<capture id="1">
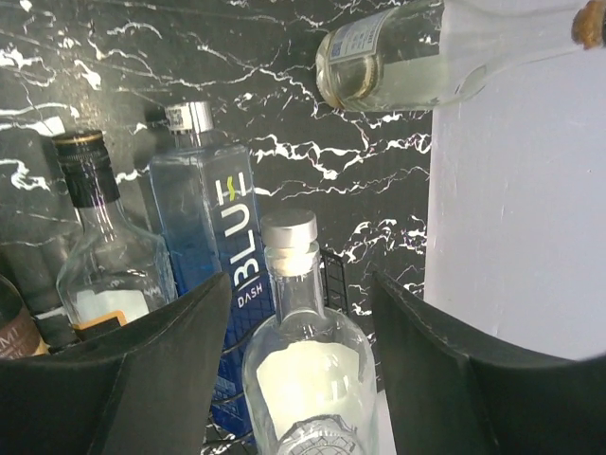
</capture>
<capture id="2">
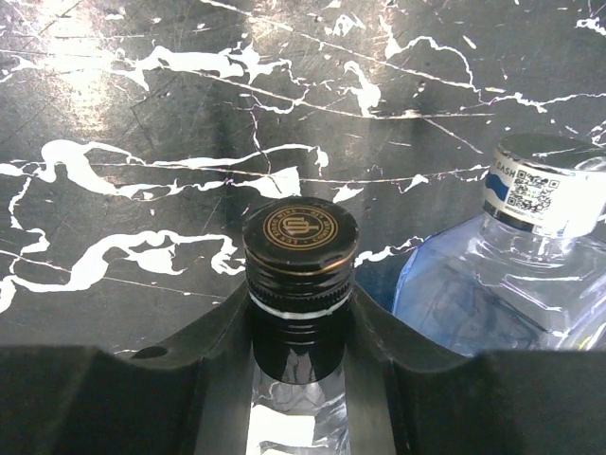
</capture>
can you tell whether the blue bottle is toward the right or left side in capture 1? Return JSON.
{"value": "left"}

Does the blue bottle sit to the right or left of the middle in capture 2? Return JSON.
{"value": "right"}

